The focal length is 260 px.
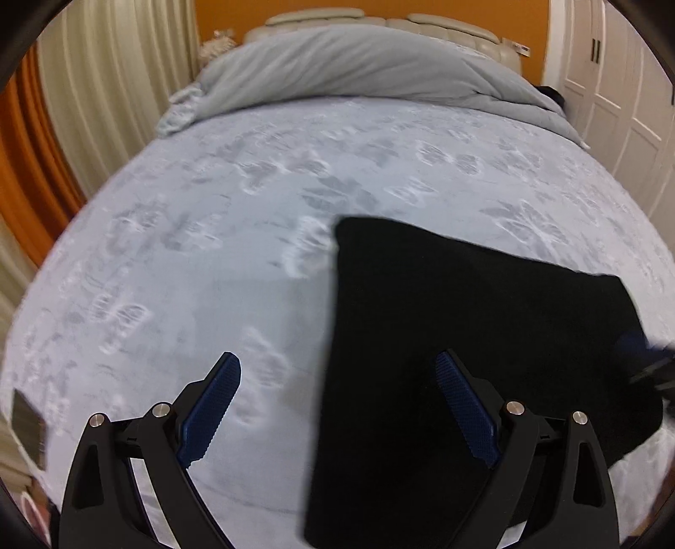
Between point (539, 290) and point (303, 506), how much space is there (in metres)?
0.252

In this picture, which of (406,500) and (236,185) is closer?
(406,500)

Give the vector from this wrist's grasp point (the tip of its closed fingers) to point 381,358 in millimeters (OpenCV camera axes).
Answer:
(27, 11, 27)

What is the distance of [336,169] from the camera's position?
0.362m

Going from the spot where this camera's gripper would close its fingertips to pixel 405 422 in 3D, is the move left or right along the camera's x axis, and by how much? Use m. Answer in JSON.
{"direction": "right", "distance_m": 0.039}

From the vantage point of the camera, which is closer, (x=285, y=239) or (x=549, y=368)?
(x=549, y=368)

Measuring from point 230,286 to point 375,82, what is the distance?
75.6 cm

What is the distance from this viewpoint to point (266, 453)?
148 mm

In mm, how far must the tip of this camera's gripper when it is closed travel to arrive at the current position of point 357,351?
37

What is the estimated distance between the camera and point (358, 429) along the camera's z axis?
13.3 cm

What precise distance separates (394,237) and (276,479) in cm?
21.8

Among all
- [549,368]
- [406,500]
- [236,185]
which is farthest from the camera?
[236,185]

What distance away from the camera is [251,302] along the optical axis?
8.86 inches

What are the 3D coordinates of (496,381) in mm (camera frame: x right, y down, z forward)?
(102, 63, 139)

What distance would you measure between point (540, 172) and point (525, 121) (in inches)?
22.09

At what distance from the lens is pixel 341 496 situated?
10.9 centimetres

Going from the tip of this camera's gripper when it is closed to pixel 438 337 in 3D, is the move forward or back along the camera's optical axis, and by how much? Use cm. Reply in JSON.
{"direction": "forward", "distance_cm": 3.1}

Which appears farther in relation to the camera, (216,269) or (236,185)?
(236,185)

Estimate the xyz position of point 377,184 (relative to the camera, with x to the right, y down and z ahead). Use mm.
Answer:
(52, -134, 333)

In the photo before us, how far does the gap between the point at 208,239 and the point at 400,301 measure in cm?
23.0

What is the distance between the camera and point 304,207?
305 millimetres

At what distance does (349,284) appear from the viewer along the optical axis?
20.4cm

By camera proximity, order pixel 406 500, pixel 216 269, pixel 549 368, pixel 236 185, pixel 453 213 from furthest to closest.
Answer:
pixel 236 185
pixel 453 213
pixel 216 269
pixel 549 368
pixel 406 500

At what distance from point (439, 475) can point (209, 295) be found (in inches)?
9.36

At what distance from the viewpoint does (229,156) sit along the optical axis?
16.76 inches

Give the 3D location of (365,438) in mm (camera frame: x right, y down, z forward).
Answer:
(15, 87, 129)

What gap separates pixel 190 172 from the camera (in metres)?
0.399
